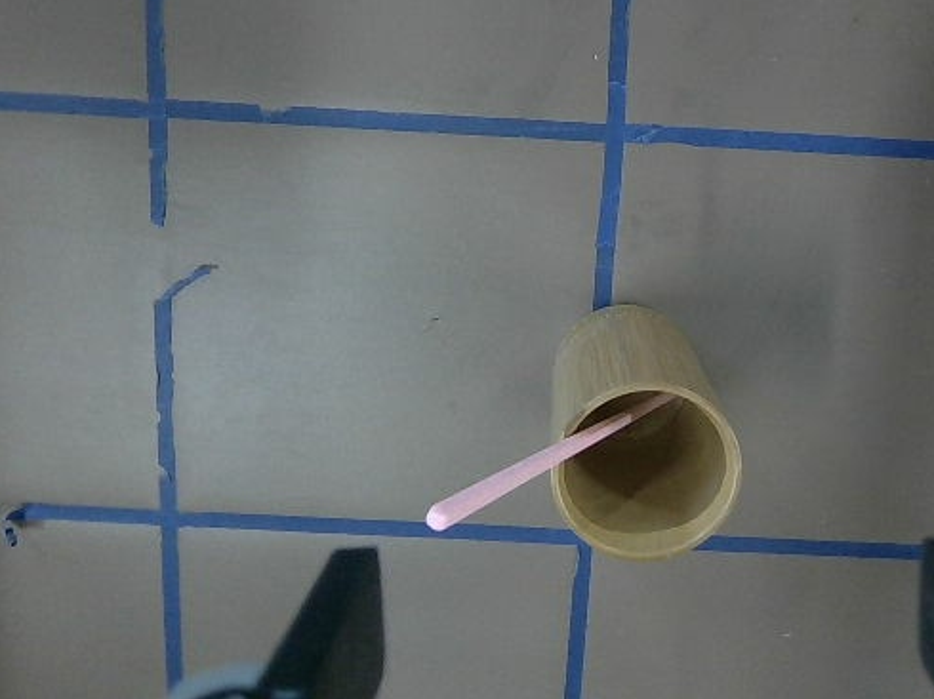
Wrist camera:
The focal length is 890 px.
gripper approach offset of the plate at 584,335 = No plate in this image.
